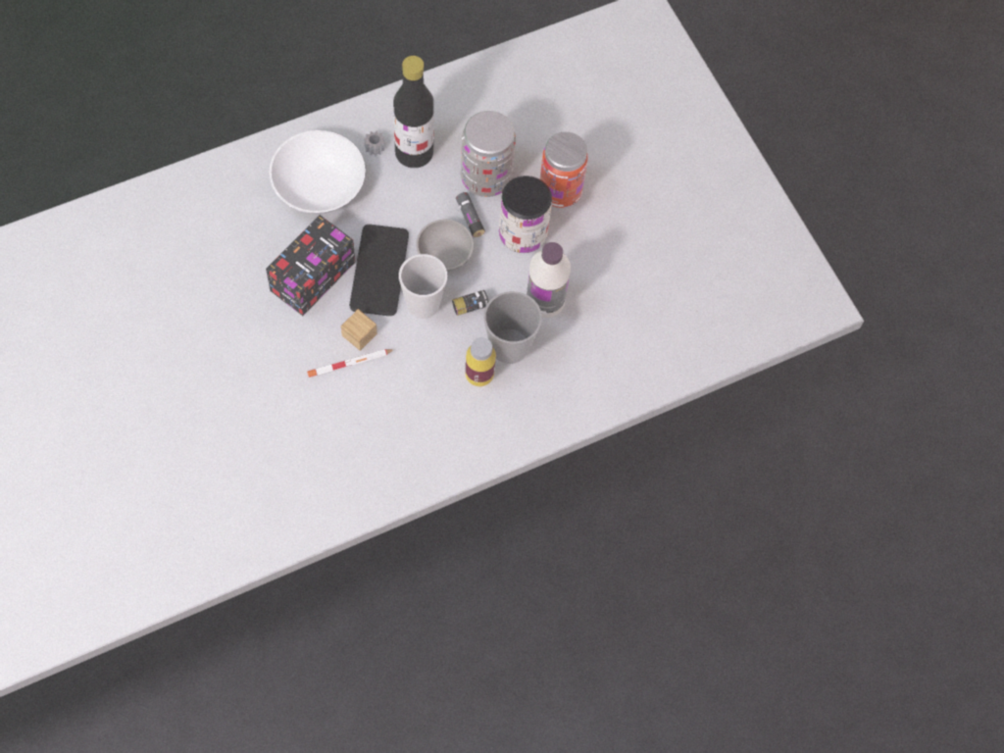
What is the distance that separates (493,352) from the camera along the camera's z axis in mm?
2317

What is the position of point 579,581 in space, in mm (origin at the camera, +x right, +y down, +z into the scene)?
(144, 380, 3024)

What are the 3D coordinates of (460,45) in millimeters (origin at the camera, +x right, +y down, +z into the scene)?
(-89, -709, 3502)

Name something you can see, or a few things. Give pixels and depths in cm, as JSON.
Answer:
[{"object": "can", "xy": [525, 214], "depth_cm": 236.5}, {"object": "phone", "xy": [378, 270], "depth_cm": 243.3}]

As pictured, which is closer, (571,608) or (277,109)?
(571,608)

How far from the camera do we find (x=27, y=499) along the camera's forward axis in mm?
2272

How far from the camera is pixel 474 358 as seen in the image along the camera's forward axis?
2.31 meters

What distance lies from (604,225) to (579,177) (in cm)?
9.7

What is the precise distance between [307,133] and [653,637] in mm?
1139

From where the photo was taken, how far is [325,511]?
2283 millimetres

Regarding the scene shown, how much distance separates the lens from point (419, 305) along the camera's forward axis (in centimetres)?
235.9

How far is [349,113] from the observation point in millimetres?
2553

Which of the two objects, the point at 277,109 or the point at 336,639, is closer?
the point at 336,639

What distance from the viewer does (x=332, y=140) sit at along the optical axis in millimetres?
2492

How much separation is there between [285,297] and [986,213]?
1669mm

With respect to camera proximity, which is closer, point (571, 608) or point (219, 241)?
point (219, 241)

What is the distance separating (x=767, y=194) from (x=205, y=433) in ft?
3.05

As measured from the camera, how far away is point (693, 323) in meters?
2.43
